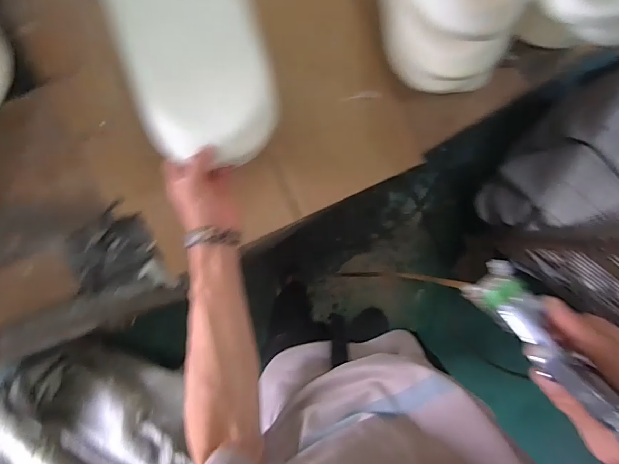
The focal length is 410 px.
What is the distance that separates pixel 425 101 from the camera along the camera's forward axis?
700 millimetres

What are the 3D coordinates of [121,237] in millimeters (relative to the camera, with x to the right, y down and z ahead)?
(-317, 9, 715)

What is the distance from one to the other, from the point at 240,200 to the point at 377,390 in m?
0.374

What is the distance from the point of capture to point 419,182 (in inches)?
57.58

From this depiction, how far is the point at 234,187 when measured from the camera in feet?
2.236

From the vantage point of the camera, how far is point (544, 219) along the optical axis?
44.41 inches

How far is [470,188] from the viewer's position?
1.405 meters

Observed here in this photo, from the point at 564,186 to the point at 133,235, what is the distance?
1.116 meters

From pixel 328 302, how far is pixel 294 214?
2.711 ft

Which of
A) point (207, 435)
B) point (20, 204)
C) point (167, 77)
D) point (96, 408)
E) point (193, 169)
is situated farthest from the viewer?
point (96, 408)

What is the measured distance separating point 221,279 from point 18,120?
452 millimetres

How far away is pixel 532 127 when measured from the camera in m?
1.432

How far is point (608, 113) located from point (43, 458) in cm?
188.4

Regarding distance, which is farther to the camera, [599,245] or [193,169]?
[599,245]

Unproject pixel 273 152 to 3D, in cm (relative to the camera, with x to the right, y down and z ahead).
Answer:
(-6.0, -13.3, 69.9)

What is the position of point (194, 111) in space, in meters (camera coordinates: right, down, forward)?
(-0.155, -0.164, 0.567)

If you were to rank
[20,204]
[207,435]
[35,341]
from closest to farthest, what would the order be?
[207,435]
[20,204]
[35,341]

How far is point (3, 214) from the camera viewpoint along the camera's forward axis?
2.262 ft

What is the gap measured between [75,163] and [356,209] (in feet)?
3.102

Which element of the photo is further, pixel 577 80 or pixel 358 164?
pixel 577 80

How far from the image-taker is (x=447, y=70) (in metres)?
0.591

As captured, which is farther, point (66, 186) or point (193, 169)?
point (66, 186)

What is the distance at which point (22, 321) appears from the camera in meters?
0.687
